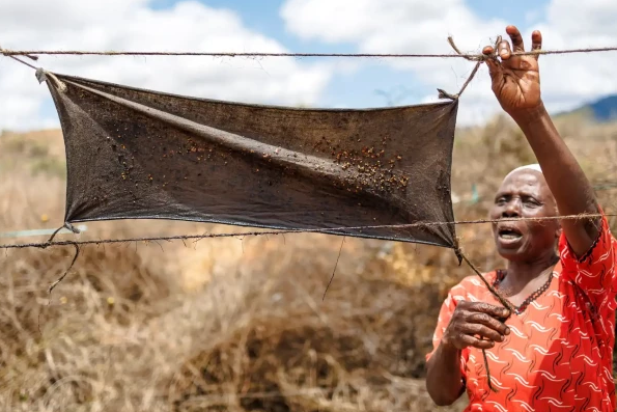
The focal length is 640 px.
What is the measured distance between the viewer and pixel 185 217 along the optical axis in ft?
7.63

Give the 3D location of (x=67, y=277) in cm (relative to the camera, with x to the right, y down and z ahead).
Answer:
(-255, 76, 675)

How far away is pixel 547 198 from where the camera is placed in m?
2.41

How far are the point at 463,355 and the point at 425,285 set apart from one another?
4301mm

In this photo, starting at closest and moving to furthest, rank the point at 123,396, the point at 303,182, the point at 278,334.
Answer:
1. the point at 303,182
2. the point at 123,396
3. the point at 278,334

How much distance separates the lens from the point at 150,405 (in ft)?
18.1

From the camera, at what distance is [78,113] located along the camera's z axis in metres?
2.30

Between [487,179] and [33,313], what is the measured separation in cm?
512

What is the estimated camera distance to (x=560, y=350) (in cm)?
212

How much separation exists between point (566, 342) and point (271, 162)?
1.17m

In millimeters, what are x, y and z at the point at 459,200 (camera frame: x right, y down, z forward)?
(1735, -60, 7337)

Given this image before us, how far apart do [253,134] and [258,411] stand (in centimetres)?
418

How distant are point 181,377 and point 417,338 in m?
2.34

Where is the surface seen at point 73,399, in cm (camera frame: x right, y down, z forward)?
(-202, 165, 547)

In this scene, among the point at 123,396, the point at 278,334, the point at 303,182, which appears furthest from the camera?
the point at 278,334

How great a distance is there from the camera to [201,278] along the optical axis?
859cm

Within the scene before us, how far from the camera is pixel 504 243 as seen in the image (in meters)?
2.38

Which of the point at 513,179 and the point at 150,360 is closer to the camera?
the point at 513,179

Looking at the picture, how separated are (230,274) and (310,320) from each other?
1.06 metres

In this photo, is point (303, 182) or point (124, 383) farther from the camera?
point (124, 383)

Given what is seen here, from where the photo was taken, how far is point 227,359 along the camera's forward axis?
6175 millimetres

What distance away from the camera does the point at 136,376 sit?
5.74m

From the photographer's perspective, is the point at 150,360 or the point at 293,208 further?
the point at 150,360
